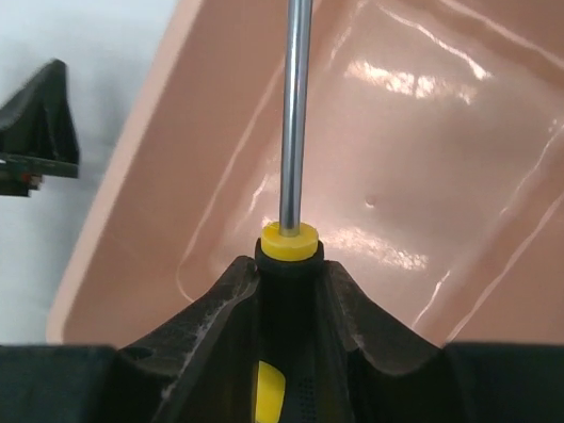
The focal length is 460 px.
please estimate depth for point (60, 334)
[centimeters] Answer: That's 24.8 centimeters.
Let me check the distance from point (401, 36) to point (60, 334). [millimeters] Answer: They're about 266 millimeters apart.
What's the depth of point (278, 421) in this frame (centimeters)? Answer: Roughly 13.8 centimeters from the viewpoint.
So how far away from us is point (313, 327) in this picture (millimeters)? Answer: Looks like 129 millimeters.
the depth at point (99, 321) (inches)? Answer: 10.4 inches.
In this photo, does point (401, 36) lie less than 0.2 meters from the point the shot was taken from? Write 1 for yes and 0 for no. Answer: 0
